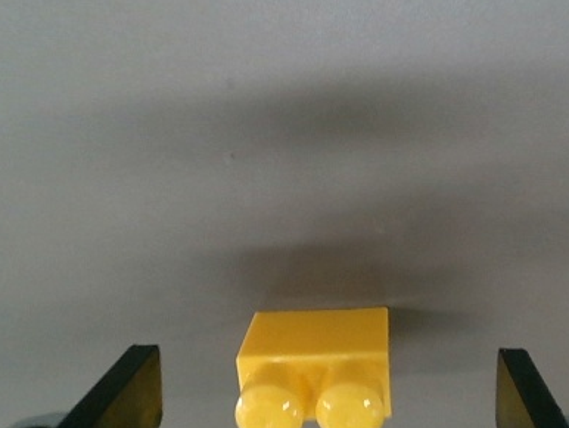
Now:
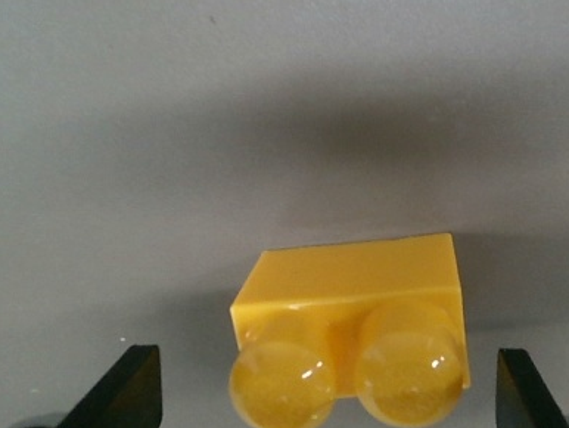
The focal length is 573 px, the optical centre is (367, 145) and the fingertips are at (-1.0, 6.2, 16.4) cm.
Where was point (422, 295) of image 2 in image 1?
[363, 357]
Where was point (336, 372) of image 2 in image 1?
[304, 405]
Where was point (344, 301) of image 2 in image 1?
[311, 358]
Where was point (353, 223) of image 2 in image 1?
[320, 297]
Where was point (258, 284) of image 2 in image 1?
[254, 339]
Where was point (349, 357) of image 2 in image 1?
[313, 395]
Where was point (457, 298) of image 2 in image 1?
[386, 359]
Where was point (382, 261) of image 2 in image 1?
[339, 328]
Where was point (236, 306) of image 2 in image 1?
[240, 356]
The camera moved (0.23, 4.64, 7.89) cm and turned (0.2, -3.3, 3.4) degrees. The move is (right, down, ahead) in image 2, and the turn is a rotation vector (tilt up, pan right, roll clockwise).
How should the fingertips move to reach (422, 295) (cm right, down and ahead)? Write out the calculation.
Match in image 1: (363, 357)
Lens distortion: small
Without the rotation = (363, 357) rotated by (-0.2, 3.3, -3.4) degrees = (409, 359)
Shift in y = 359 - 295 = 64 px
Pixels from centre = 359 - 145 = 214 px
Depth = (focal length * move down - pixels from centre * move ahead) / shift = (573 * 4.64 - 214 * 7.89) / 64 = (2658.72 - 1688.46) / 64 = 970.26 / 64 = 15.2 cm
Right of the camera = (x - centre x) * depth / focal length = (422 - 367) * 15.2 / 573 = 1.5 cm
Down from the camera = (y - centre y) * depth / focal length = (295 - 145) * 15.2 / 573 = 4.0 cm
From the fingertips = (right, down, depth) - fingertips = (1.5, 4.0, 15.2) - (-1.0, 6.2, 16.4) = (2.5, -2.2, -1.2) cm
Between the fingers? no
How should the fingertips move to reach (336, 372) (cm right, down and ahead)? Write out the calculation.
Match in image 1: (304, 405)
Lens distortion: small
Without the rotation = (304, 405) rotated by (-0.2, 3.3, -3.4) degrees = (353, 409)
Shift in y = 409 - 372 = 37 px
Pixels from centre = 409 - 145 = 264 px
Depth = (focal length * move down - pixels from centre * move ahead) / shift = (573 * 4.64 - 264 * 7.89) / 37 = (2658.72 - 2082.96) / 37 = 575.76 / 37 = 15.6 cm
Right of the camera = (x - centre x) * depth / focal length = (336 - 367) * 15.6 / 573 = -0.8 cm
Down from the camera = (y - centre y) * depth / focal length = (372 - 145) * 15.6 / 573 = 6.2 cm
From the fingertips = (right, down, depth) - fingertips = (-0.8, 6.2, 15.6) - (-1.0, 6.2, 16.4) = (0.2, 0.0, -0.8) cm
Between the fingers? yes
